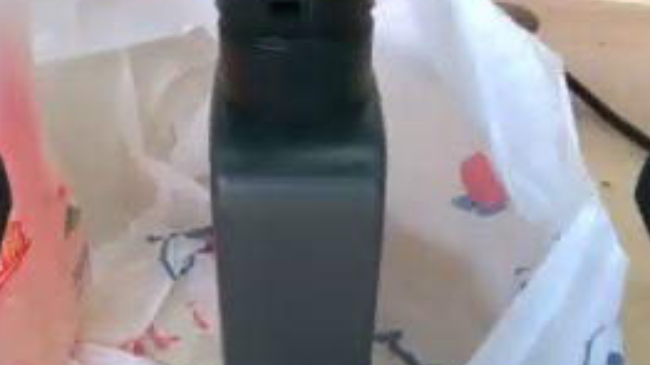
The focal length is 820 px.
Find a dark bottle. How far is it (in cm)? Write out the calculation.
Position in the image: (298, 115)
Edges: (211, 190), (382, 182)
Apparent size = √((382 − 211)² + (190 − 182)²) = 171 px
Real size ≈ 3.1 cm
Distance from the camera = focal length × real size ÷ apparent size = 820 × 3.1 ÷ 171 = 14.9 cm
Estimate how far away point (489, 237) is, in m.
0.249
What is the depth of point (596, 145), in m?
0.343
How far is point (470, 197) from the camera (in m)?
0.252
